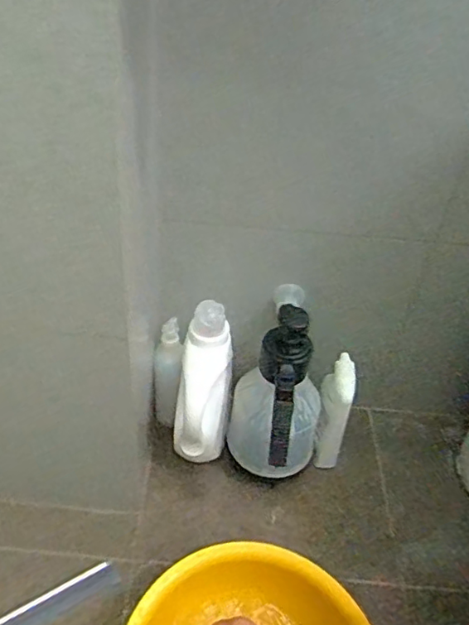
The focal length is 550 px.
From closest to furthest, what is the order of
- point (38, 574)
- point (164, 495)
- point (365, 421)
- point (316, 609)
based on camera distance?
point (316, 609)
point (38, 574)
point (164, 495)
point (365, 421)

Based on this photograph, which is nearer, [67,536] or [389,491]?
[67,536]

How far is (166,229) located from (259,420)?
12.68 inches

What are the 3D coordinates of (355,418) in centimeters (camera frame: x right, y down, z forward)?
(21.4, 18.8, 99.8)

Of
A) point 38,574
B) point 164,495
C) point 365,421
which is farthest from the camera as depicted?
point 365,421

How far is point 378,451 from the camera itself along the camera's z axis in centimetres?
98.5

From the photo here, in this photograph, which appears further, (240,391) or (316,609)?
(240,391)

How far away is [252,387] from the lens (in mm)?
840

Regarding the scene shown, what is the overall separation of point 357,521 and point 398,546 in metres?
0.069

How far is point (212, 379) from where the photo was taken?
0.832 m

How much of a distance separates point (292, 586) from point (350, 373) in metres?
0.297

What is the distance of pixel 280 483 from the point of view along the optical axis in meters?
0.923

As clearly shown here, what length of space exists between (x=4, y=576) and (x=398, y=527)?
608 millimetres

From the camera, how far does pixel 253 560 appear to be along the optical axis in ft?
2.383

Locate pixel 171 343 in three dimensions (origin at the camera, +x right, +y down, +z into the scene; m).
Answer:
(-0.102, 0.049, 0.886)

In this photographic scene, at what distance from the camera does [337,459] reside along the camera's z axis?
949mm

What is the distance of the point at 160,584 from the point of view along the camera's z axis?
0.702m

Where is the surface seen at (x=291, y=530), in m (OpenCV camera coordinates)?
(0.088, 0.343, 0.887)

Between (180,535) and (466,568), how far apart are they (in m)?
0.439

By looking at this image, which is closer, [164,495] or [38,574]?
[38,574]

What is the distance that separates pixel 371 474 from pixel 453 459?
0.146 m

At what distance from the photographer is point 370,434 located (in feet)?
3.284

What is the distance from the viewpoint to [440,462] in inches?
38.39
